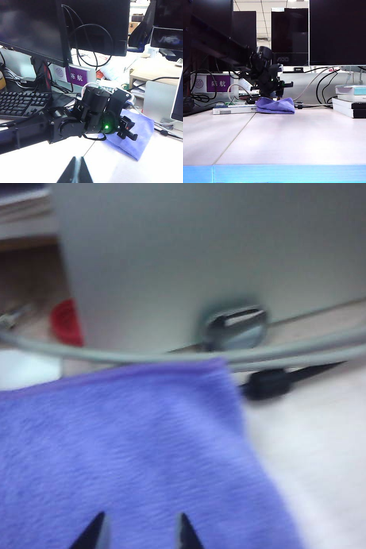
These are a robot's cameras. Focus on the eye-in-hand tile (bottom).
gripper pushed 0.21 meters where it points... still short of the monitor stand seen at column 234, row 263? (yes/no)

no

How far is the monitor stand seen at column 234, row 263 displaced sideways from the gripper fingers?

right: 0.036 meters

